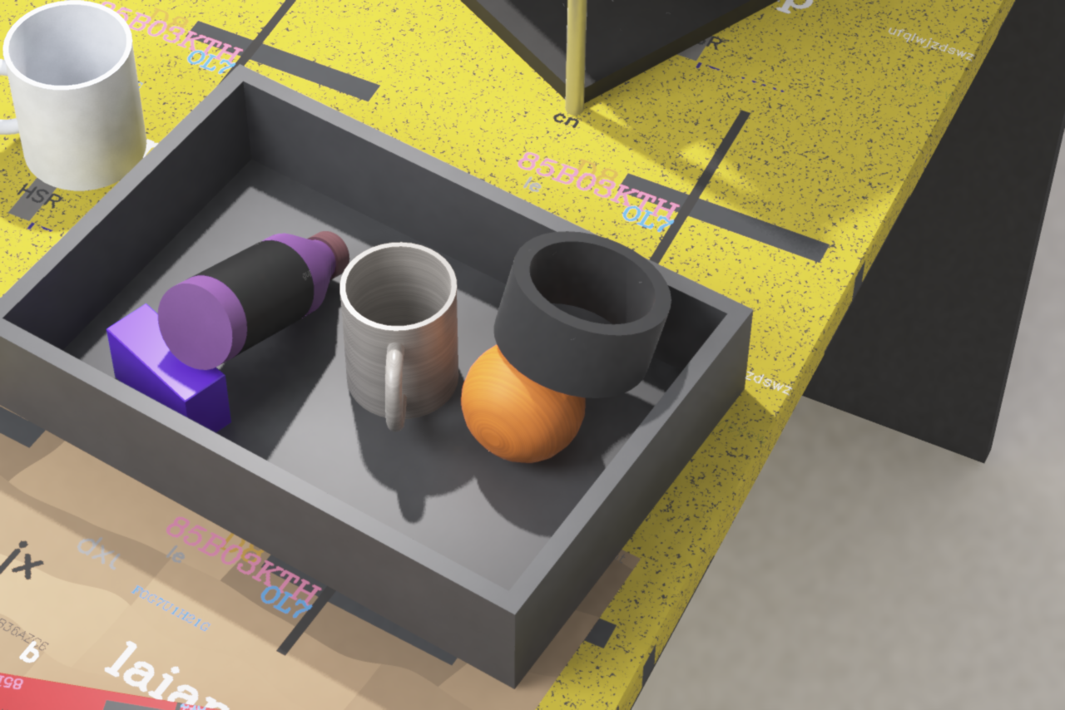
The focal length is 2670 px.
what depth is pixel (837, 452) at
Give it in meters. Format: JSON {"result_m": 2.7}
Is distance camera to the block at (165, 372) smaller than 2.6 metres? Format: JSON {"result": true}
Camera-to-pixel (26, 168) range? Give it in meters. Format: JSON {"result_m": 1.8}
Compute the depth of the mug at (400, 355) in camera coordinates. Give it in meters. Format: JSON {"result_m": 1.6}
